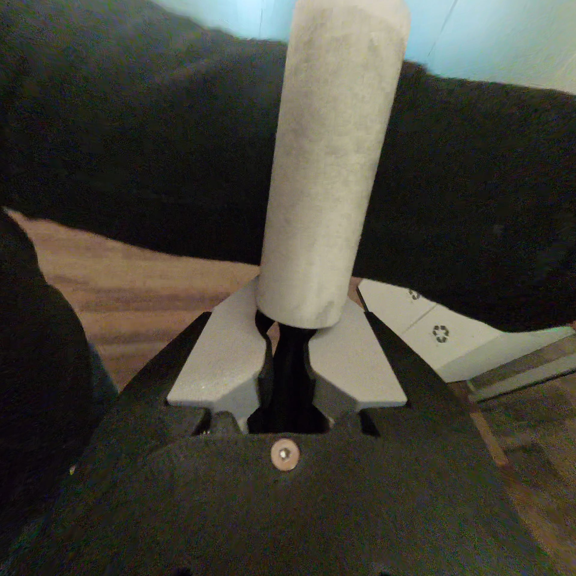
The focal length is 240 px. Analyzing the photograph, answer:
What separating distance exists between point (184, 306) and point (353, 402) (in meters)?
1.523

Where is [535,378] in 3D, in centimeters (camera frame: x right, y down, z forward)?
(122.5, 44.8, 119.8)

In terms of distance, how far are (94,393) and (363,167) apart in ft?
1.526

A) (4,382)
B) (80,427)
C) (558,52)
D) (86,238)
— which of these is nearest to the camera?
(4,382)

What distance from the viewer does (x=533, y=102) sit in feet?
0.251

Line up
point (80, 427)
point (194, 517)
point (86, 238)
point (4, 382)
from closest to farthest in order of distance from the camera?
point (194, 517) → point (4, 382) → point (80, 427) → point (86, 238)

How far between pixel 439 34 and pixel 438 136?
2.697m

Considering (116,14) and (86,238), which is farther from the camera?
(86,238)

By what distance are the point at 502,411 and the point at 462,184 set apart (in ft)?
6.696

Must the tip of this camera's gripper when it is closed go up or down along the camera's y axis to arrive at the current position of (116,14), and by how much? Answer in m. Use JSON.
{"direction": "up", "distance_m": 0.103}

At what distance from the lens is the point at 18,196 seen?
128 millimetres

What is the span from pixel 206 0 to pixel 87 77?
10.924ft

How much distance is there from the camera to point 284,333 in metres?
0.096

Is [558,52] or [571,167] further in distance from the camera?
[558,52]

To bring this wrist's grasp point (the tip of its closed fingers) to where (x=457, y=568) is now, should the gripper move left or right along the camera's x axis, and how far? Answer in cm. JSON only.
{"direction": "right", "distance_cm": 2.5}

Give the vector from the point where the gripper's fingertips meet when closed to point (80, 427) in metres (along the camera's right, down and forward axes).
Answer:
(-0.236, 0.173, 0.123)

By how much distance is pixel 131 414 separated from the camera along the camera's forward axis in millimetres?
60

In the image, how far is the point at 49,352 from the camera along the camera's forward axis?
0.701 ft

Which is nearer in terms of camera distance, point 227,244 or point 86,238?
point 227,244

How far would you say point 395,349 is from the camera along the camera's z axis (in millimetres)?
79

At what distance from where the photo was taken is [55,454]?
0.726ft

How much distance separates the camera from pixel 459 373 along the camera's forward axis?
1.362m

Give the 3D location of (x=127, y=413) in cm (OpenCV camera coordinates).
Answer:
(-4.0, 3.1, 6.0)

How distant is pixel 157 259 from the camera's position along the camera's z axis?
1604 mm

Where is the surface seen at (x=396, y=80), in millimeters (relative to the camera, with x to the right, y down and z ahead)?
(28, -53, 62)

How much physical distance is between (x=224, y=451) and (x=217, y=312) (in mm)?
52

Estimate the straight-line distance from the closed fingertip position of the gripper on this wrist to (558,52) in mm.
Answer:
1977
